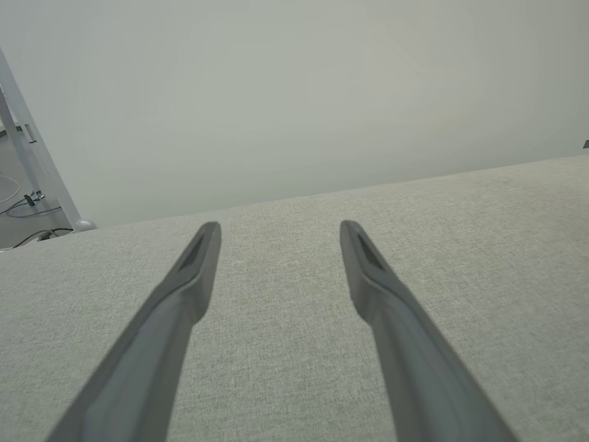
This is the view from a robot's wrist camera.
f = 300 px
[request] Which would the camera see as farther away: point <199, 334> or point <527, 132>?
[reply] Point <527, 132>.
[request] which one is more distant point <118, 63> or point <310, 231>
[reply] Point <118, 63>.
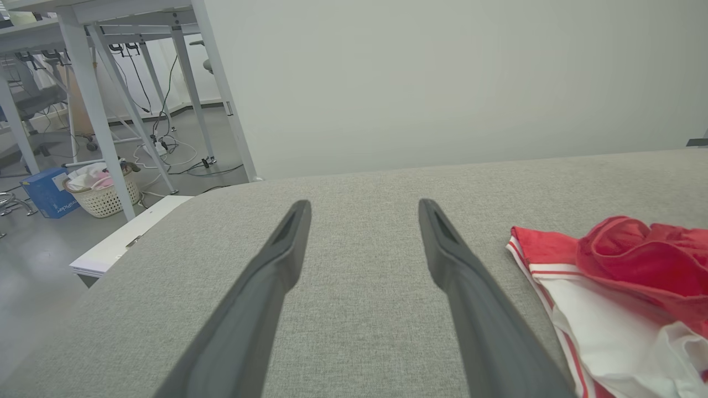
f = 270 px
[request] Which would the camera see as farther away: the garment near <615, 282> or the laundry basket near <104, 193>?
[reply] The laundry basket.
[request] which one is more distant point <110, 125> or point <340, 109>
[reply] Point <110, 125>.
